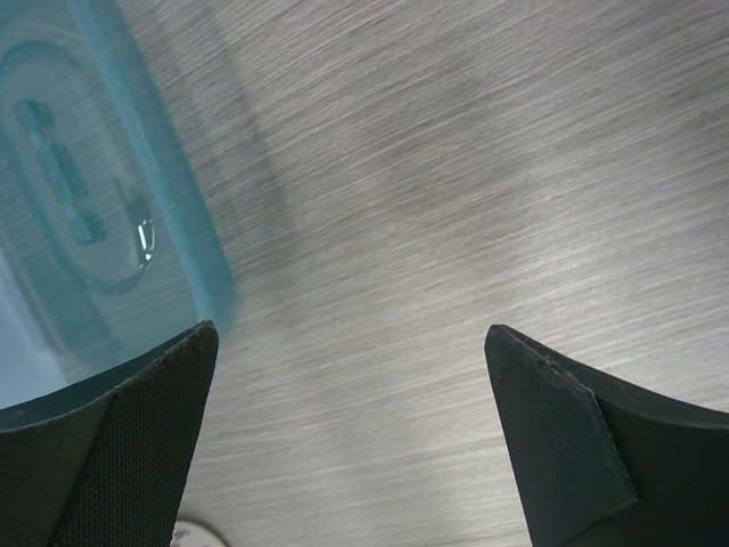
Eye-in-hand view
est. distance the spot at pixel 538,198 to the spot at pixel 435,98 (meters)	0.078
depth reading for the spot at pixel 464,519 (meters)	0.299
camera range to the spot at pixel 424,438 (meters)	0.293
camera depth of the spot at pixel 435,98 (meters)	0.243
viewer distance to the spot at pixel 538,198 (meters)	0.241
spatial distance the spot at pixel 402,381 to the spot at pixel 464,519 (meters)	0.106
